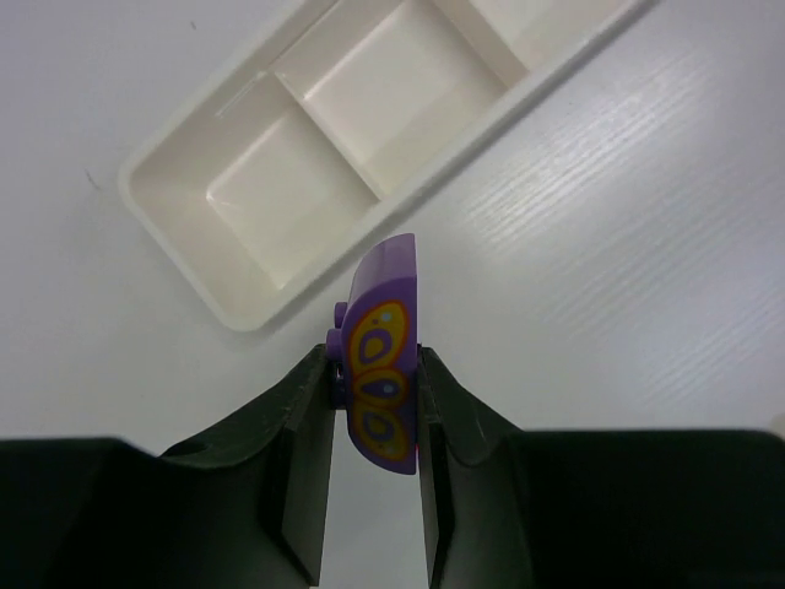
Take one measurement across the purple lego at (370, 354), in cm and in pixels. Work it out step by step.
True span: about 2.5 cm
Endpoints: (326, 354), (416, 354)
Span in the image = 416 - 326 = 90 px
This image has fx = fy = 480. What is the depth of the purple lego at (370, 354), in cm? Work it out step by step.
Distance from the camera = focal length * true span / span in the image = 480 * 2.5 / 90 = 13.3 cm
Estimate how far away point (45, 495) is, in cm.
3.2
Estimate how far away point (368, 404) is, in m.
0.131
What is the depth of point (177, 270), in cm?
28.0
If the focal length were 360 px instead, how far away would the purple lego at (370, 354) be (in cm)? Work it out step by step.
Distance from the camera = focal length * true span / span in the image = 360 * 2.5 / 90 = 10.0 cm
